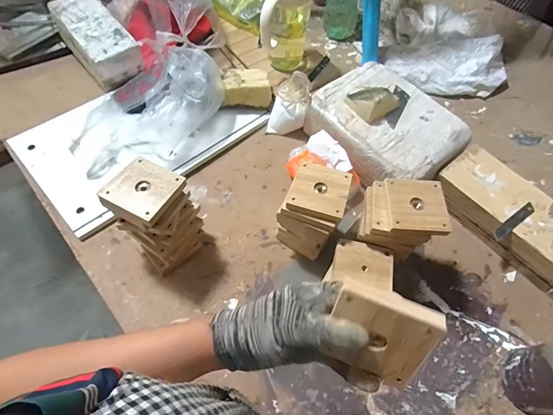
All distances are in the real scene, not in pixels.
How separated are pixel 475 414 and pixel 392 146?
433 millimetres

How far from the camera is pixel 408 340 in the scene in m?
0.28

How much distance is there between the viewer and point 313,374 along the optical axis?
1.698 feet

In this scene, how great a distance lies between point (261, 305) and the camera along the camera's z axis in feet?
1.03

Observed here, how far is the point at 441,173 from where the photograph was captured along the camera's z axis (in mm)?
634

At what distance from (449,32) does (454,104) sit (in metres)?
0.19

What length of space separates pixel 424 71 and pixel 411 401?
2.259 feet

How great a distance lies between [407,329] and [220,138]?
56.0cm

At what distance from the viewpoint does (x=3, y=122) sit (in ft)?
2.35

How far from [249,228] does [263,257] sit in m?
0.07

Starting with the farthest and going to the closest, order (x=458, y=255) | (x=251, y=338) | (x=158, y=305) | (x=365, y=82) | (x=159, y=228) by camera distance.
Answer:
1. (x=365, y=82)
2. (x=458, y=255)
3. (x=158, y=305)
4. (x=159, y=228)
5. (x=251, y=338)

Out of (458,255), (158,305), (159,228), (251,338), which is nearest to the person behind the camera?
(251,338)

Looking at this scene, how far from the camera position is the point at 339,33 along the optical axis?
0.91 metres

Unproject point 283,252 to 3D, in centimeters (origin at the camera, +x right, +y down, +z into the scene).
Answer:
(1.3, 7.9, 62.1)

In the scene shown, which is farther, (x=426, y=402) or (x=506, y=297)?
(x=506, y=297)

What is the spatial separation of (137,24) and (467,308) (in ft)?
3.04

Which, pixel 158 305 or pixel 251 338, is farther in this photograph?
pixel 158 305

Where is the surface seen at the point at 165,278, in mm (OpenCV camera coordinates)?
(-184, 118, 579)

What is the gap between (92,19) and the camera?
29.91 inches

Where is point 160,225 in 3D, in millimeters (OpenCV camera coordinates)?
(-165, 25, 498)

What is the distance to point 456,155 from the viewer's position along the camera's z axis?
0.64 m

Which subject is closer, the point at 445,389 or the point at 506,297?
the point at 445,389

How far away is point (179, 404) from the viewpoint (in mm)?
225
